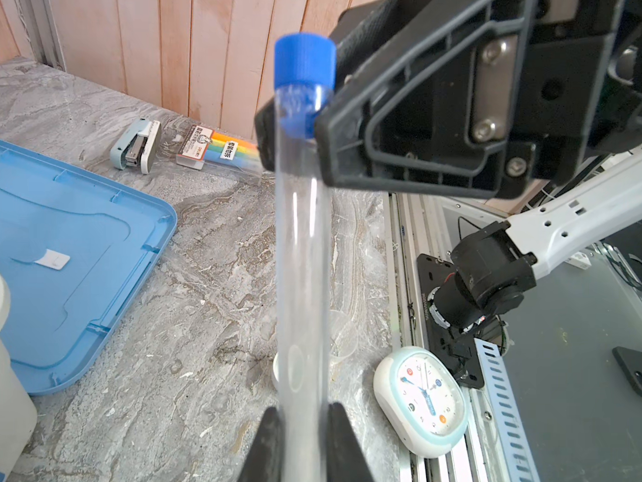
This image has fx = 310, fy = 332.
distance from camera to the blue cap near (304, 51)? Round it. 0.07 metres.
